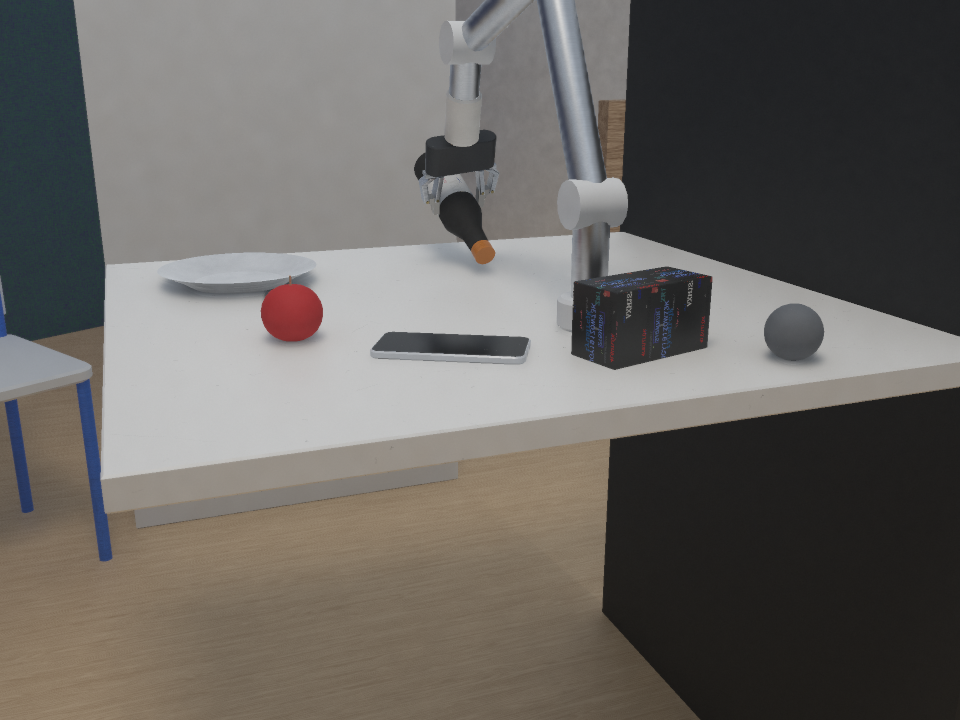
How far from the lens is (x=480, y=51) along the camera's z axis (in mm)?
1179

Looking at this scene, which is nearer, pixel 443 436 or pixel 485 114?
pixel 443 436

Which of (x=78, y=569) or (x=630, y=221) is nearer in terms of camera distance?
(x=630, y=221)

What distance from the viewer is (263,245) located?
218.1 centimetres

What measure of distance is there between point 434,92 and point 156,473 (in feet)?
5.634

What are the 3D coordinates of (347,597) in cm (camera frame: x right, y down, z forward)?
(-28.1, 50.4, 197.2)

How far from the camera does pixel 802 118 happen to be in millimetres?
1208

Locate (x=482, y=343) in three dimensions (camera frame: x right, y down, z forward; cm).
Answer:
(0.3, -1.7, 95.4)

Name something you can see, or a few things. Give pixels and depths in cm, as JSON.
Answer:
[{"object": "box", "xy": [640, 316], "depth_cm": 89.8}, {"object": "plate", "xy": [237, 271], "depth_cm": 131.6}]

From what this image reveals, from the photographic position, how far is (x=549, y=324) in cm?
105.8

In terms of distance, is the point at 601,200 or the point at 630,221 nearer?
the point at 601,200

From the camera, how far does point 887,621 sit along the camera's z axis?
1.159 meters

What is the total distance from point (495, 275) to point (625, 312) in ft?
1.477

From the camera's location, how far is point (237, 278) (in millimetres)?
1272

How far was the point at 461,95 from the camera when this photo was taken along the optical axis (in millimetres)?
1225

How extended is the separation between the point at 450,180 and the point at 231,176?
3.005ft

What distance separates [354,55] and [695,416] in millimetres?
1579

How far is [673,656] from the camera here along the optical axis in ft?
5.462
